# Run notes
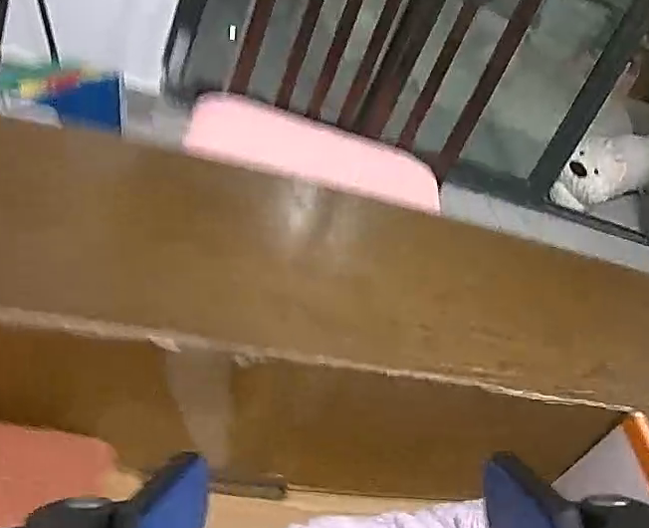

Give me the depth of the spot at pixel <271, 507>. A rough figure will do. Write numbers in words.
Two hundred seventy-five millimetres

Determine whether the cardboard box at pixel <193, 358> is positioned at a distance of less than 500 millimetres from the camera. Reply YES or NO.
YES

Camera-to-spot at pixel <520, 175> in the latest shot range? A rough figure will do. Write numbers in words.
Two thousand two hundred six millimetres

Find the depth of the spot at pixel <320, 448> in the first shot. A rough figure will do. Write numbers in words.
Two hundred seventy-three millimetres

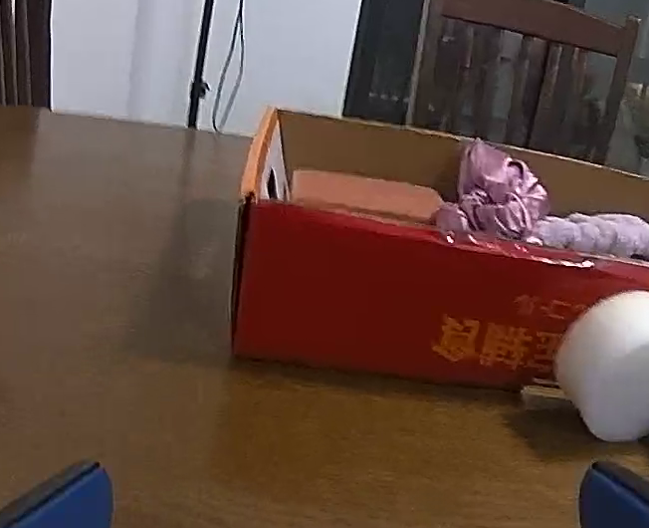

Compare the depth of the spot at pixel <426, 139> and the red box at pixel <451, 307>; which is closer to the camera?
The red box at pixel <451, 307>

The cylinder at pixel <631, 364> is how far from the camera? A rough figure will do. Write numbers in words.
Two hundred seventy-four millimetres

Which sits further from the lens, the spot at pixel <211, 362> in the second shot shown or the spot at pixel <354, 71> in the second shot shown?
The spot at pixel <354, 71> in the second shot shown

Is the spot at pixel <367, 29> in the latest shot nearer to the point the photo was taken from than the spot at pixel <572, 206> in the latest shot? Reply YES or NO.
NO

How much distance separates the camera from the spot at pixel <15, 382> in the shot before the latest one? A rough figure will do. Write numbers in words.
Two hundred twenty-eight millimetres

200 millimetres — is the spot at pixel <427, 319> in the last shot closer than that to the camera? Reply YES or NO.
NO

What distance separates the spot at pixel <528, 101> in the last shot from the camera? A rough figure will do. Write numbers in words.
One thousand four hundred eleven millimetres

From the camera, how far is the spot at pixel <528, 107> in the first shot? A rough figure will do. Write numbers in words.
Two thousand one hundred eight millimetres

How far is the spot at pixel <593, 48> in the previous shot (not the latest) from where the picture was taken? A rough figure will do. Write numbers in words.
One thousand nine hundred eighty millimetres

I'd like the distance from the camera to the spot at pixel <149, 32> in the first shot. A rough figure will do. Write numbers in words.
One thousand six hundred ninety-nine millimetres

